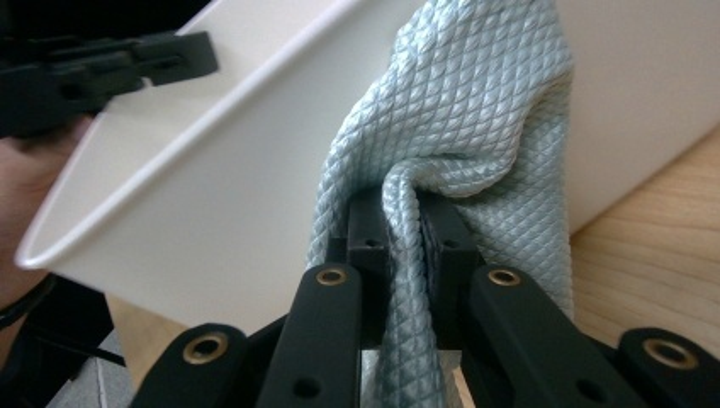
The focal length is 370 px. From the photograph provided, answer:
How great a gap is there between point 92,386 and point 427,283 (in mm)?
1945

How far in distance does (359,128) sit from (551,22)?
0.05 m

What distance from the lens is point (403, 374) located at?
7.0 cm

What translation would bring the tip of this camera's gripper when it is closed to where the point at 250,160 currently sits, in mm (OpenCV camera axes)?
(-44, -20, 8)

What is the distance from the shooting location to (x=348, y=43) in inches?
3.42

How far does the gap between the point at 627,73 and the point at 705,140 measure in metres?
0.08

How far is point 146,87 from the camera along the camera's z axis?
0.769 ft

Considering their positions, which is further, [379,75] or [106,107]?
[106,107]

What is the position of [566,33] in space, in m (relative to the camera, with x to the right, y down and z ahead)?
(0.055, -0.045, 0.097)

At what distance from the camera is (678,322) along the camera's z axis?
137 millimetres

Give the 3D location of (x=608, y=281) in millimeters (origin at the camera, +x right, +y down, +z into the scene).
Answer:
(107, 33, 157)

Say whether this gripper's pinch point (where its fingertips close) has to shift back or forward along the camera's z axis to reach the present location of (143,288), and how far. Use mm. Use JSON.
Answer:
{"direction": "forward", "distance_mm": 26}

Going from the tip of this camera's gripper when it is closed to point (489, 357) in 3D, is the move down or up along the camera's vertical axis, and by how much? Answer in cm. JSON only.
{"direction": "down", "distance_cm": 2.0}

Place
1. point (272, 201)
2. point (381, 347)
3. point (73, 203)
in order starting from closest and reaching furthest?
1. point (381, 347)
2. point (272, 201)
3. point (73, 203)

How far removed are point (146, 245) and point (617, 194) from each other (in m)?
0.20

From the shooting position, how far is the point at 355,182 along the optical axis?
0.10 m

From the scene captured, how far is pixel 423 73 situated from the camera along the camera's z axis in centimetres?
8.4

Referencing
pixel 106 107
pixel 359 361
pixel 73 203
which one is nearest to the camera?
pixel 359 361

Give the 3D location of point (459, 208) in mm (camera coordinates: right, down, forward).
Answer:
(27, 1, 100)

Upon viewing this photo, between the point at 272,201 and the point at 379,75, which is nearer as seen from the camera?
the point at 379,75

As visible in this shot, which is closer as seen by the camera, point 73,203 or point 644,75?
point 644,75

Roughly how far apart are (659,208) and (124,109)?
298mm

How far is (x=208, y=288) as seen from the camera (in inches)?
5.70

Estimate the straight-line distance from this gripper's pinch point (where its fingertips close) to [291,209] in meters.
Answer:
0.04

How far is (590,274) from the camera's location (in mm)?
163

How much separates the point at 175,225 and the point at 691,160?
0.22 metres

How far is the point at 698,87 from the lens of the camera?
145mm
